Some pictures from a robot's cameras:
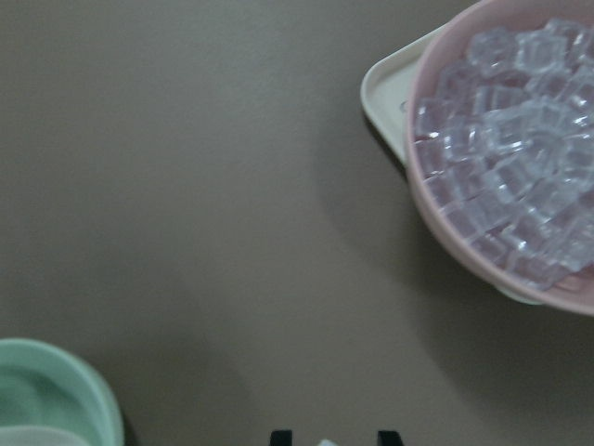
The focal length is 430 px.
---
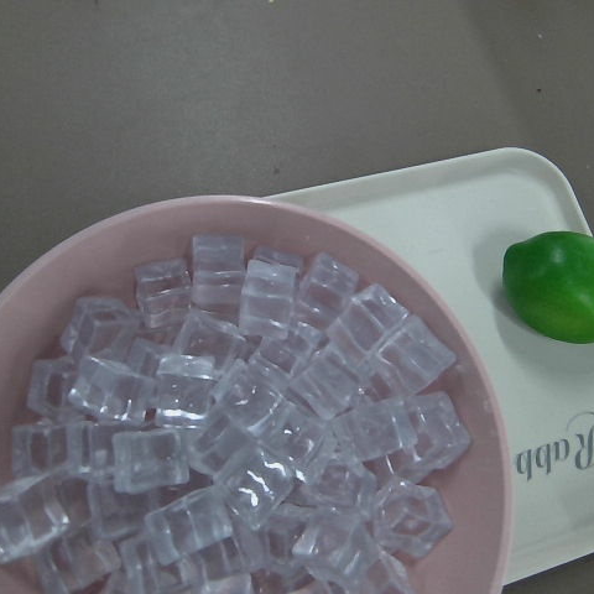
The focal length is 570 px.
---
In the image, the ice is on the right.
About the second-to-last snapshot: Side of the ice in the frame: right.
